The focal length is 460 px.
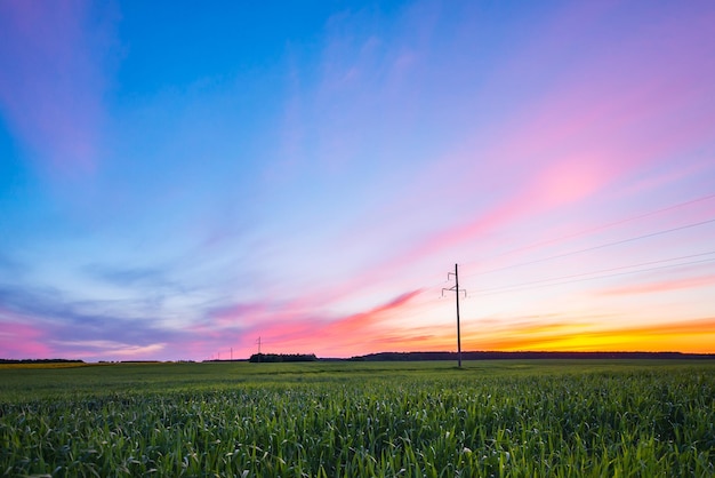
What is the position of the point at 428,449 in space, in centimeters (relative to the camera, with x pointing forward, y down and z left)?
(732, 338, -114)

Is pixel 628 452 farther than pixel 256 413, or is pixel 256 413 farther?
pixel 256 413

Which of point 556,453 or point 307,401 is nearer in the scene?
point 556,453

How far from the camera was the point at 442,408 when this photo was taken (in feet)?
35.9

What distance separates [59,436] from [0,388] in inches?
1513

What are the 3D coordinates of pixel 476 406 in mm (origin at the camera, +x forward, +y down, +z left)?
(11742, 4300, -3068)

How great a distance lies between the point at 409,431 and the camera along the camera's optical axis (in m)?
9.26

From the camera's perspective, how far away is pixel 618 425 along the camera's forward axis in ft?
37.1

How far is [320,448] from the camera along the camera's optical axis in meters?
8.26

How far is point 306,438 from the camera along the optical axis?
8.49 meters

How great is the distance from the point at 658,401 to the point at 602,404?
6.01 feet

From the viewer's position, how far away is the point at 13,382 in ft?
148

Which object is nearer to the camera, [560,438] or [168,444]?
[168,444]

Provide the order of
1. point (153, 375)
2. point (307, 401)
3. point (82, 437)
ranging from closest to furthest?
point (82, 437)
point (307, 401)
point (153, 375)

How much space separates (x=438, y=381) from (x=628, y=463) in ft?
60.0

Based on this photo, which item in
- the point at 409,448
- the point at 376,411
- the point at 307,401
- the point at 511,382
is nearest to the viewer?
the point at 409,448

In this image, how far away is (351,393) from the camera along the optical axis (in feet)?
51.5

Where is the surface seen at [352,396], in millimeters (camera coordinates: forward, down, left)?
(14547, 5000, 164)

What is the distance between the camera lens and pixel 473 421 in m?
10.2

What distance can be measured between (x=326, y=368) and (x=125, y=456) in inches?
2597

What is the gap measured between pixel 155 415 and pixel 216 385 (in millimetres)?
20320

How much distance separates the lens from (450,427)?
9570mm

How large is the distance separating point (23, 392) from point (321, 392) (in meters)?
24.5
